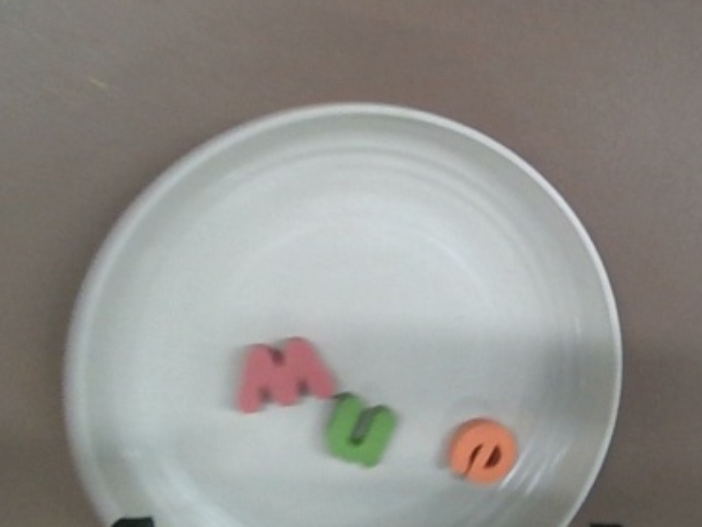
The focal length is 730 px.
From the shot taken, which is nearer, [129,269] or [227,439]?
[129,269]

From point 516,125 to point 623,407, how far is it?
0.417 ft

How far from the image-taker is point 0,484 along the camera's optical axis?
11.20 inches

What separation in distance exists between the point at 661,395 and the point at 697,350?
0.025 m

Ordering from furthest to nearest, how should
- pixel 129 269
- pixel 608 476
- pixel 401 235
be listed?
pixel 608 476
pixel 401 235
pixel 129 269

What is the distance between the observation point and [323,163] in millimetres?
269

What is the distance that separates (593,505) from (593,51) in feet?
0.622

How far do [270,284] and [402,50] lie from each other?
0.335 feet

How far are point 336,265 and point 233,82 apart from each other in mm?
78

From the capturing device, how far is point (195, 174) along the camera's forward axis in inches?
10.05

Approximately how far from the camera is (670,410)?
0.301 meters

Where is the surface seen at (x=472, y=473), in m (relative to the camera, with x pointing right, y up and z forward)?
(0.049, -0.084, 0.288)

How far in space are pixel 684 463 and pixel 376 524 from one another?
137 mm

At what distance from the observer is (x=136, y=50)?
0.273m

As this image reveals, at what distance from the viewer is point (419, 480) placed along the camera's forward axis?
0.291 metres

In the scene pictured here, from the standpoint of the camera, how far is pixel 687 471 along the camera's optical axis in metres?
0.305

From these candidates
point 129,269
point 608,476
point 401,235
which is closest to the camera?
point 129,269

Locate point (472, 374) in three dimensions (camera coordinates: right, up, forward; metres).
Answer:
(0.049, -0.044, 0.286)

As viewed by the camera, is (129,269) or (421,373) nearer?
(129,269)

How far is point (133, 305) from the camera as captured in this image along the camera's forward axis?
264mm

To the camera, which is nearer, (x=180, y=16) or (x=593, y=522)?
(x=180, y=16)

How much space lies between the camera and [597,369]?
0.276 m

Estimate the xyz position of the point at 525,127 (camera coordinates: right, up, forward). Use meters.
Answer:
(0.070, 0.054, 0.286)
